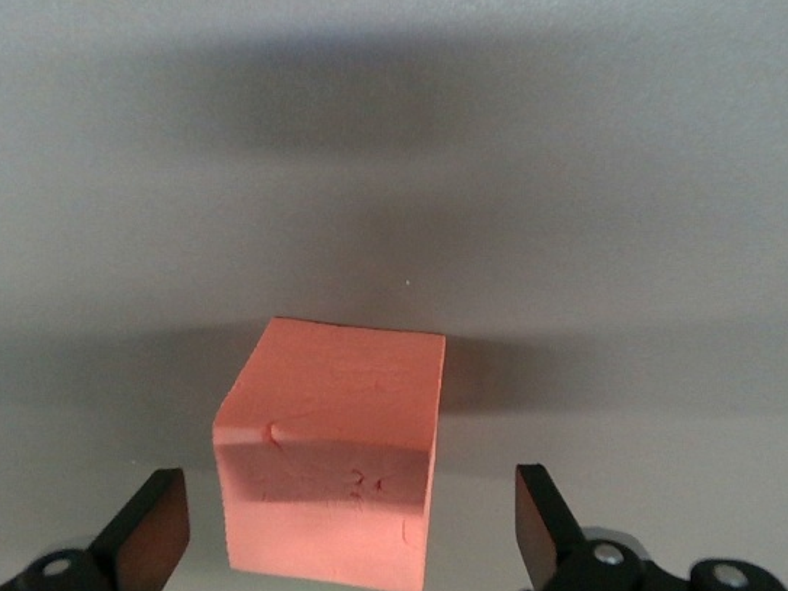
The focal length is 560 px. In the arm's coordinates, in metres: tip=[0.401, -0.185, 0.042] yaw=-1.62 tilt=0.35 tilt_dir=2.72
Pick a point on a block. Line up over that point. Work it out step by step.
Block: pixel (324, 426)
Going straight down, the gripper lands at: (354, 494)
Error right in the picture ~ -0.006 m
Error up in the picture ~ 0.027 m
Picture right, in the arm's axes = (cos(yaw), sin(yaw)) = (cos(-1.62), sin(-1.62)) = (-0.049, -0.999)
Picture up, in the arm's axes = (-sin(yaw), cos(yaw)) = (0.999, -0.049)
Move = error right * picture right + error up * picture up = -0.006 * (-0.049, -0.999) + 0.027 * (0.999, -0.049) = (0.027, 0.005) m
New position = tip + move = (0.401, -0.185) + (0.027, 0.005) = (0.428, -0.180) m
Length of the move = sqrt(0.027**2 + 0.005**2) = 0.027 m
Lined up to begin with (within 0.02 m)? 0.027 >= 0.02, so no
